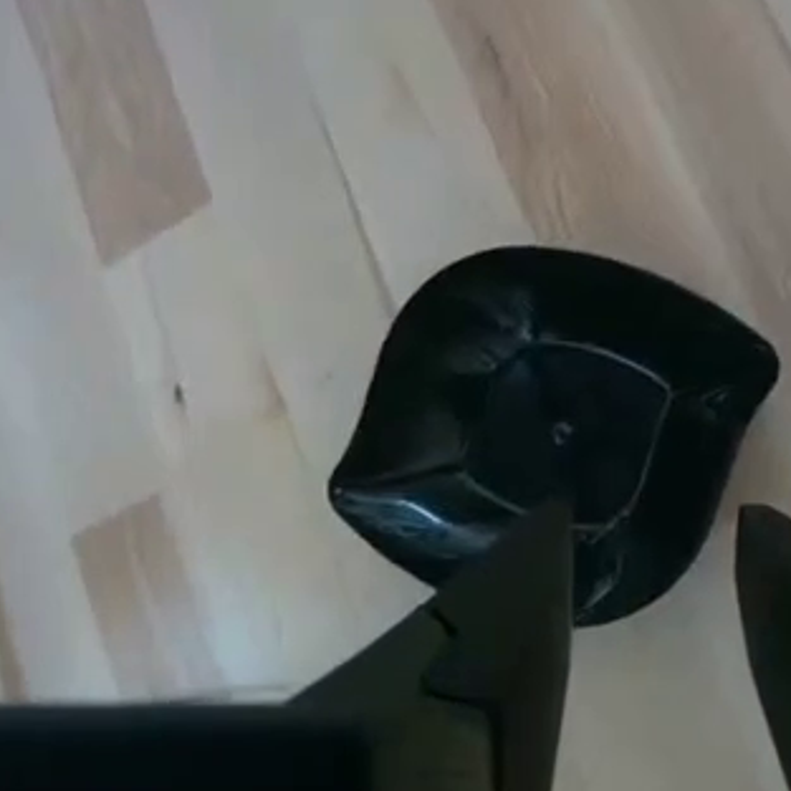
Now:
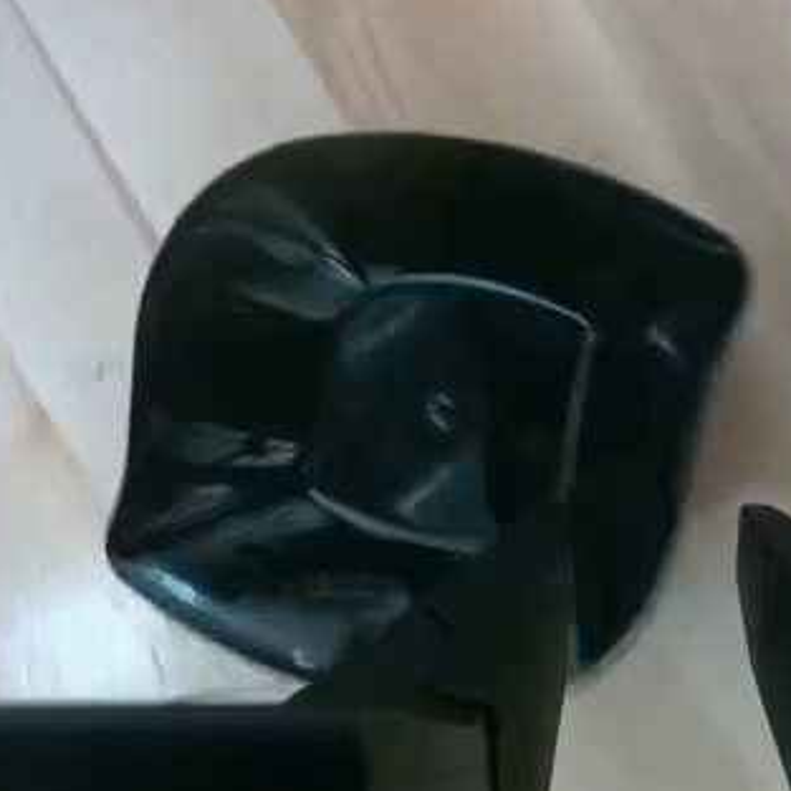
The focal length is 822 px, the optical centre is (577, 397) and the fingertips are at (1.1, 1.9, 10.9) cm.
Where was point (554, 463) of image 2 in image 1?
[636, 468]
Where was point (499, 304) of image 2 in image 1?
[613, 367]
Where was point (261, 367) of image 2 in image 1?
[460, 385]
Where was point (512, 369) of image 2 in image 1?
[613, 411]
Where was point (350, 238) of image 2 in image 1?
[533, 313]
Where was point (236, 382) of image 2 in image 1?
[441, 392]
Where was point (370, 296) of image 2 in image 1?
[530, 351]
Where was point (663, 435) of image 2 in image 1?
[707, 460]
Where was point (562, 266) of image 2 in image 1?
[659, 348]
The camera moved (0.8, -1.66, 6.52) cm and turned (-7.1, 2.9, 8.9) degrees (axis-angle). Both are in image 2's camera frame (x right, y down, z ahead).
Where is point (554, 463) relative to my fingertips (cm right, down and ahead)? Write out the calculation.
Match in image 1: (636, 468)
Lens distortion: small
With the camera's turn undone = (636, 468) rotated by (7.1, -2.9, -8.9) degrees = (597, 360)
Parallax in y = 360 - 463 = -103 px
Pixels from centre = 360 - 397 = -37 px
Depth = (focal length * move down - pixels from centre * move ahead) / parallax = (822 * (-1.66) - (-37) * 6.52) / (-103) = (-1364.52 - (-241.24)) / (-103) = -1123.28 / (-103) = 10.9 cm
Right of the camera = (x - centre x) * depth / focal length = (554 - 577) * 10.9 / 822 = -0.3 cm
Down from the camera = (y - centre y) * depth / focal length = (463 - 397) * 10.9 / 822 = 0.9 cm
From the fingertips = (right, down, depth) - fingertips = (-0.3, 0.9, 10.9) - (1.1, 1.9, 10.9) = (-1.4, -1.0, 0.0) cm
Is that point where the fingertips would close? yes
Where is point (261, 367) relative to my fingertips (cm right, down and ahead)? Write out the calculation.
Match in image 1: (460, 385)
Lens distortion: small
With the camera's turn undone = (460, 385) rotated by (7.1, -2.9, -8.9) degrees = (408, 304)
Parallax in x = 408 - 261 = 147 px
Pixels from centre = 408 - 577 = -169 px
Depth = (focal length * move right - pixels from centre * move ahead) / parallax = (822 * 0.8 - (-169) * 6.52) / 147 = (657.6 - (-1101.88)) / 147 = 1759.48 / 147 = 12.0 cm
Right of the camera = (x - centre x) * depth / focal length = (261 - 577) * 12.0 / 822 = -4.6 cm
Down from the camera = (y - centre y) * depth / focal length = (367 - 397) * 12.0 / 822 = -0.4 cm
From the fingertips = (right, down, depth) - fingertips = (-4.6, -0.4, 12.0) - (1.1, 1.9, 10.9) = (-5.7, -2.3, 1.1) cm
Is that point where the fingertips would close? no
